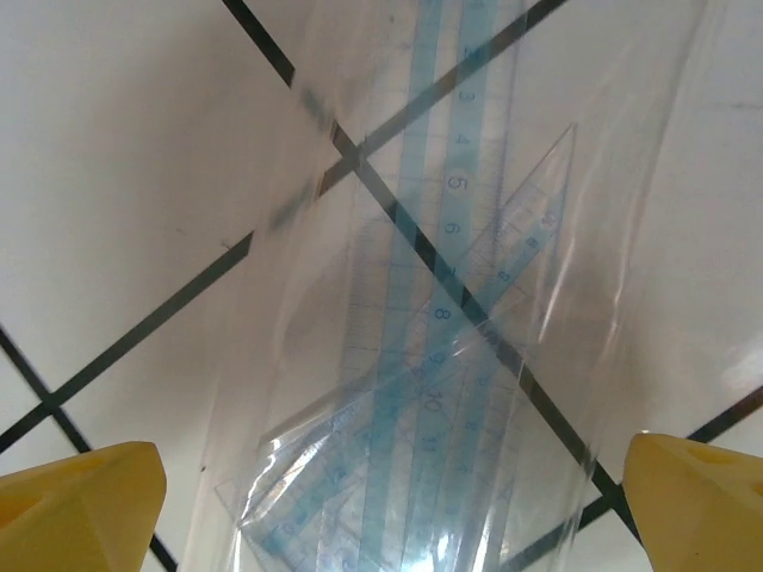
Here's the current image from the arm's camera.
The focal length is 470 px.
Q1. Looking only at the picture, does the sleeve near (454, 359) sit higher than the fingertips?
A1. yes

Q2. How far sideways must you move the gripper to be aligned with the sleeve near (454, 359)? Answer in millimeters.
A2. right: 15 mm

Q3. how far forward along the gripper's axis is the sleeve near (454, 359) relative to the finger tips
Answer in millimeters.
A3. approximately 24 mm

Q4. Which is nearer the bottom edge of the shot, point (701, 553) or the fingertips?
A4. point (701, 553)

